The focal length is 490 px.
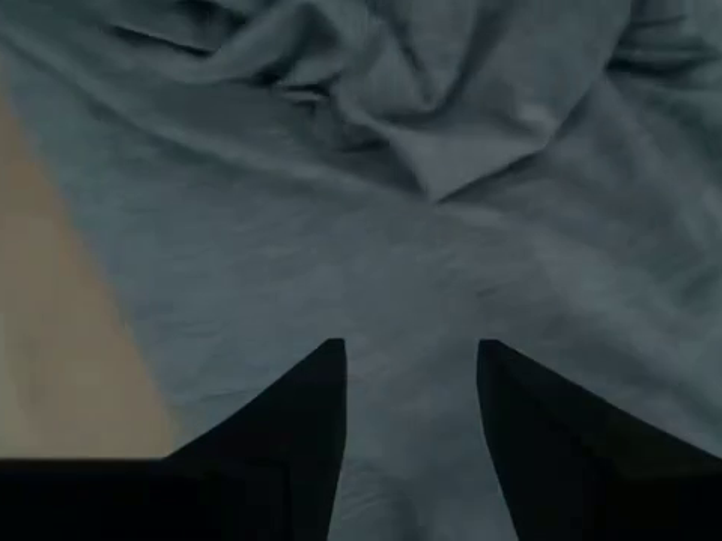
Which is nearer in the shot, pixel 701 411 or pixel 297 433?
pixel 297 433

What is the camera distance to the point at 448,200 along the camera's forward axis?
0.549 ft

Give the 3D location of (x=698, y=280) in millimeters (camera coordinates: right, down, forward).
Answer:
(115, 3, 163)

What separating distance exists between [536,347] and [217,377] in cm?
11.0

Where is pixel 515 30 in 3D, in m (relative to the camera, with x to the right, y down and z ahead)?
(0.051, -0.079, 0.160)

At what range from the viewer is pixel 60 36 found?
16.8 cm

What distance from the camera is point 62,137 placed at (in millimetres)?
170

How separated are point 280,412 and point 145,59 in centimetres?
14.9

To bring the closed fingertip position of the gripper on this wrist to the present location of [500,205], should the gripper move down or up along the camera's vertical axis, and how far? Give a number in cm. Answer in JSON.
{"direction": "up", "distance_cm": 4.1}

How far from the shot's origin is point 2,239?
16.9cm

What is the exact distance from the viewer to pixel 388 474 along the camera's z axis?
165mm

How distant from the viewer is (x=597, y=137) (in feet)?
0.538

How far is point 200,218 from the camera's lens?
6.76 inches

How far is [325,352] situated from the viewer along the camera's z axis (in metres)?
0.095

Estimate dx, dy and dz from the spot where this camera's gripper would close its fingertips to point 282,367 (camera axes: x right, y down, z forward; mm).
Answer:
(-39, 14, 59)

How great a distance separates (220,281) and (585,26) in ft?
0.490

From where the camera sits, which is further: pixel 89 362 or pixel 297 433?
pixel 89 362

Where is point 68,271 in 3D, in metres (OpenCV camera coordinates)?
(-0.101, 0.000, 0.169)

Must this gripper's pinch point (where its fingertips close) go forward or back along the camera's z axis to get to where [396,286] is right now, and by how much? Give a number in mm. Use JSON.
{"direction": "forward", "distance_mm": 61}

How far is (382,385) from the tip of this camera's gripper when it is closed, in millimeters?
61

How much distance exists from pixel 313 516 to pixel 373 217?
114mm

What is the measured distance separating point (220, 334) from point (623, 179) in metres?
0.147

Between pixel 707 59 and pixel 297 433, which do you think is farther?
pixel 707 59

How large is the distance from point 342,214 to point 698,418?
13.9 cm

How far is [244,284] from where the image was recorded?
0.562 feet
